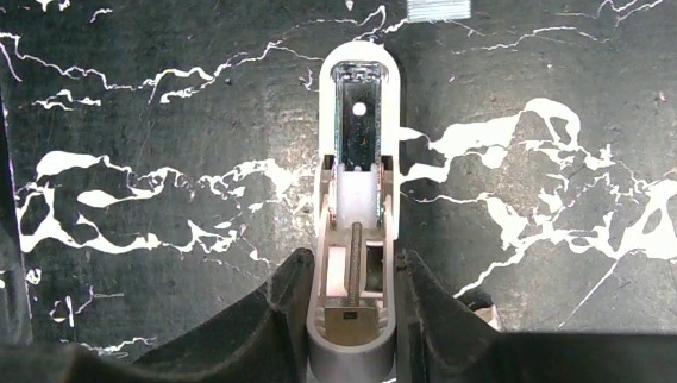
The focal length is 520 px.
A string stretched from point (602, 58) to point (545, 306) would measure 9 cm.
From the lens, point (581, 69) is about 17 cm away.
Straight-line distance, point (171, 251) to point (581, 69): 16 cm.
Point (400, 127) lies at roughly 18 cm from the camera.
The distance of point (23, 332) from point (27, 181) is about 6 cm.
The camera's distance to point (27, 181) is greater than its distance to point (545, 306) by 3 cm.
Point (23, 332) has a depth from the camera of 22 cm.
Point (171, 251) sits 20 cm from the camera.
